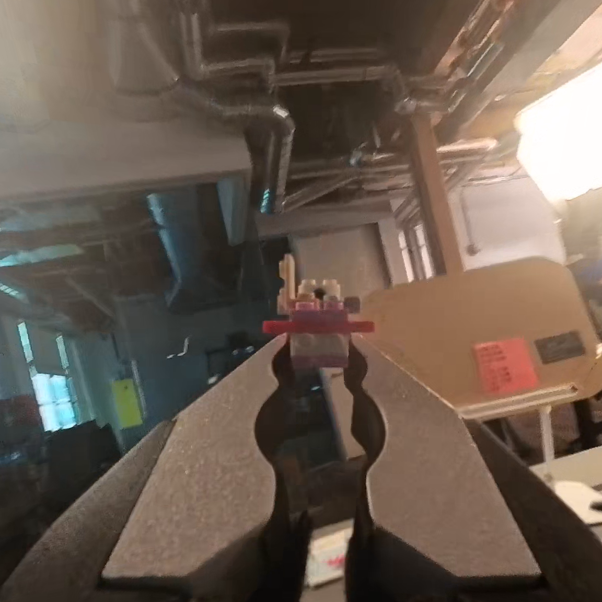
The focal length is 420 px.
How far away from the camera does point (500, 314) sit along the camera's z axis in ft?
2.090

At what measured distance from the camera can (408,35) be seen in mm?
3173

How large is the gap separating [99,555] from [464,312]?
2.127 feet

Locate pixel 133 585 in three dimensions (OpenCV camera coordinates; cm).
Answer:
(-2.5, 4.3, 5.7)

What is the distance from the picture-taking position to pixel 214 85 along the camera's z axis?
10.049 ft

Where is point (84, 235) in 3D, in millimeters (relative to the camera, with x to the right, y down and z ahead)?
(-2051, -547, 4378)

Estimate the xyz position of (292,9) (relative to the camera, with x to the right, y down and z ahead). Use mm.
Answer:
(-28, -1695, 2954)

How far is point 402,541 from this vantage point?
0.061 meters

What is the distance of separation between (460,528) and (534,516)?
1.4 centimetres

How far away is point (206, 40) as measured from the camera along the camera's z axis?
2.871m

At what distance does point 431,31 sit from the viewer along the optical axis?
305.1 cm

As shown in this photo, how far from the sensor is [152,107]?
2991 millimetres

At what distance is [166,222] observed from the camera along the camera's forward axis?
4621mm

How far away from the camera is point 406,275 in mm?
4620
